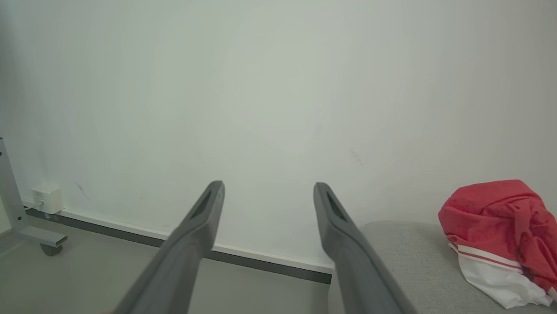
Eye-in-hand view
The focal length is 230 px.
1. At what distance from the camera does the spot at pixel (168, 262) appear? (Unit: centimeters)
6.4 centimeters
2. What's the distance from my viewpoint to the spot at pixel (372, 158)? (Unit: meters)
0.587 meters
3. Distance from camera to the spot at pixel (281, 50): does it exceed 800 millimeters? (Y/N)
N
